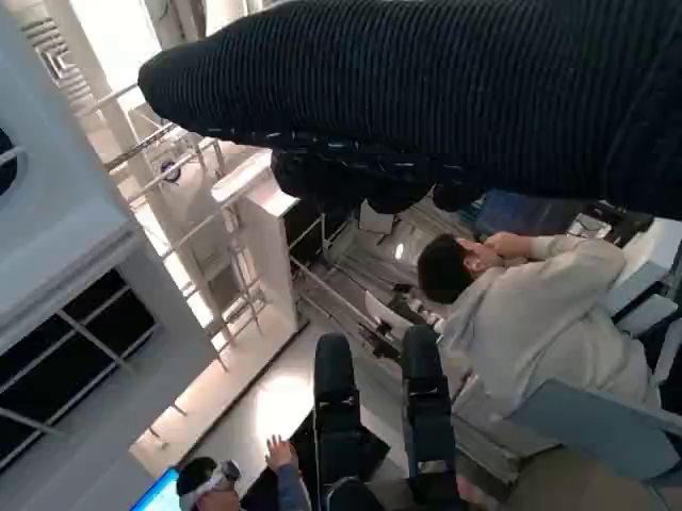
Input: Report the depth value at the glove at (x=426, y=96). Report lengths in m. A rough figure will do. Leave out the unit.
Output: 0.07
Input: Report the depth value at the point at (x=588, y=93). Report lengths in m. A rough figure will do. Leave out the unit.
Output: 0.06
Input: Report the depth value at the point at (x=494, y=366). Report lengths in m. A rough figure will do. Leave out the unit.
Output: 1.11
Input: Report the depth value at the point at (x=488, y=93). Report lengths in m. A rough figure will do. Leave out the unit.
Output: 0.07
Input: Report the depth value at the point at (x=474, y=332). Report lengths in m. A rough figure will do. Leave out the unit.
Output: 1.13
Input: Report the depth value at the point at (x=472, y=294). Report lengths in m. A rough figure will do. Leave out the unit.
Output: 1.12
